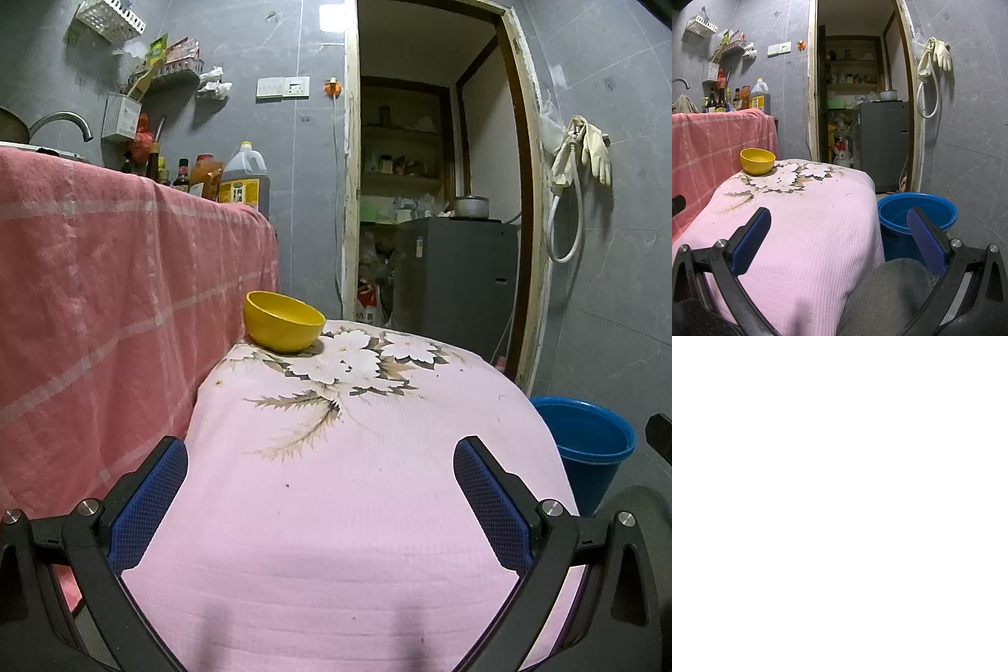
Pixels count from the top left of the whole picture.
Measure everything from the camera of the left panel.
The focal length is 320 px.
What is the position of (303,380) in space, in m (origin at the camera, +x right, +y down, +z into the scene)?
(-0.041, 0.058, 0.406)

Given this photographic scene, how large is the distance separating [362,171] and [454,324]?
1342 mm

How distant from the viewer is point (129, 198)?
19.8 centimetres

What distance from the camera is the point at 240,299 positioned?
54.6cm

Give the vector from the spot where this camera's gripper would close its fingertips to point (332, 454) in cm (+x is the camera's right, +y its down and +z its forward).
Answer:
(0.5, 6.7, 14.5)

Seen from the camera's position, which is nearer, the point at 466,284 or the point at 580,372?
the point at 580,372

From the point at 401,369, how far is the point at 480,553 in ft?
1.153

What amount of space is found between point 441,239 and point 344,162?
608 mm

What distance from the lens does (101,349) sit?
0.188 metres

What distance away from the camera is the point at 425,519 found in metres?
0.199

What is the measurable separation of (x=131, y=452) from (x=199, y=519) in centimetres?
10.1

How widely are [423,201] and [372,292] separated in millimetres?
893

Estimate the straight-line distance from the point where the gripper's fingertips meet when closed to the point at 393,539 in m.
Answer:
0.121

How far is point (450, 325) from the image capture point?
1.397 meters

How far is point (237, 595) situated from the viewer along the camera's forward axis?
133mm

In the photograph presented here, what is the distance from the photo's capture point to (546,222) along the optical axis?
35.90 inches

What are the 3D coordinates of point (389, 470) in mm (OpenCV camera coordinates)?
(49, 116, 256)

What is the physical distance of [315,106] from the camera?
0.822 metres

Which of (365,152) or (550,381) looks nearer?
(550,381)

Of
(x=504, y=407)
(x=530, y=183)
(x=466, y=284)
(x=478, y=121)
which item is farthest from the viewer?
(x=478, y=121)

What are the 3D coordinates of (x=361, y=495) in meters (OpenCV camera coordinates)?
(0.021, 0.123, 0.224)

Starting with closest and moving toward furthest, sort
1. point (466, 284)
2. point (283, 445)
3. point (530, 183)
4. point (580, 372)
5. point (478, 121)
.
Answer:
point (283, 445) → point (580, 372) → point (530, 183) → point (466, 284) → point (478, 121)

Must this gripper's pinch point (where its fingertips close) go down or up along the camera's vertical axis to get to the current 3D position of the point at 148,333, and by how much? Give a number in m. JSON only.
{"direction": "up", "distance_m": 0.044}

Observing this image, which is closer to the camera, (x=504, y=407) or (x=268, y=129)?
(x=504, y=407)

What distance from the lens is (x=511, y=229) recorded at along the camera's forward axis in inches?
51.45

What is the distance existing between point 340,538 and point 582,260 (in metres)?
1.183

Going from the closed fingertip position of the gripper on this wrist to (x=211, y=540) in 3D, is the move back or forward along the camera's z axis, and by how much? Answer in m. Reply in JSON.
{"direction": "forward", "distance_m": 0.037}
